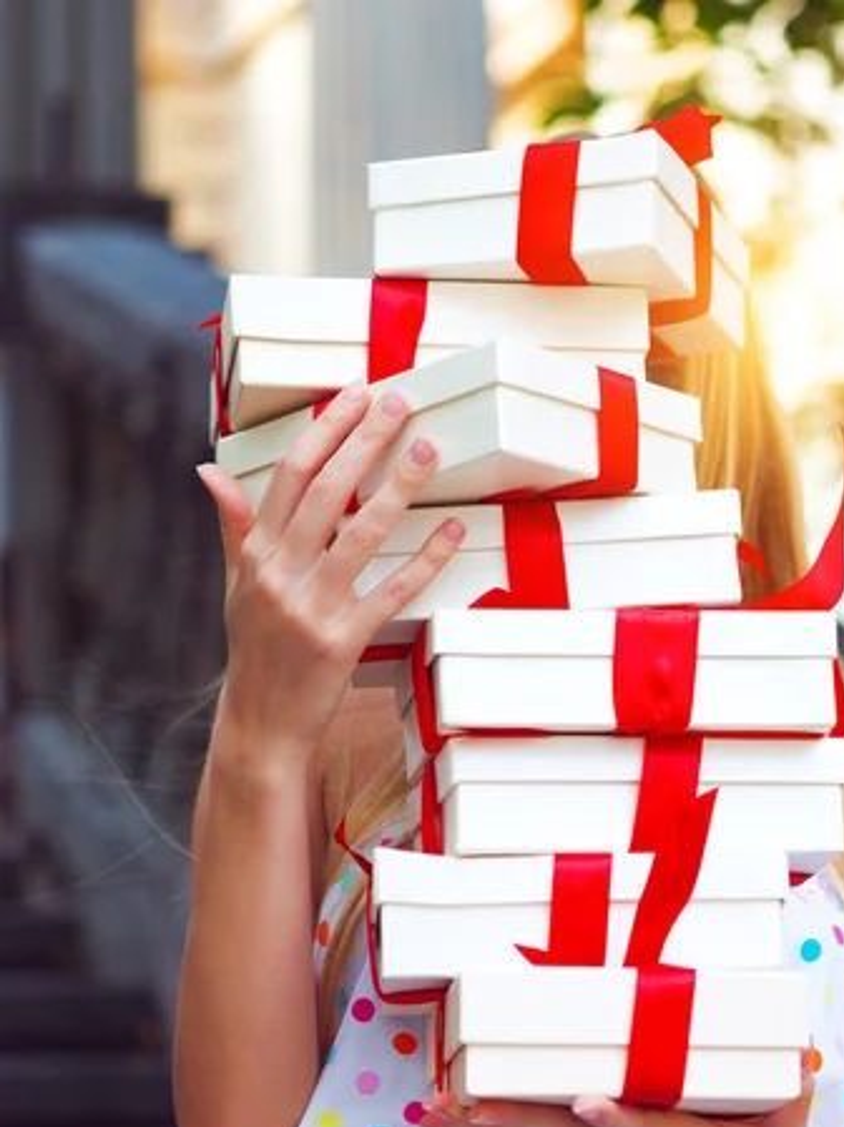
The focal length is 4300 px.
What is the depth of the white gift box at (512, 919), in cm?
202.2
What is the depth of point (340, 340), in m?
2.089
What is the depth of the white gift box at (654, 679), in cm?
204.1
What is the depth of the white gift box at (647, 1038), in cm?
199.2
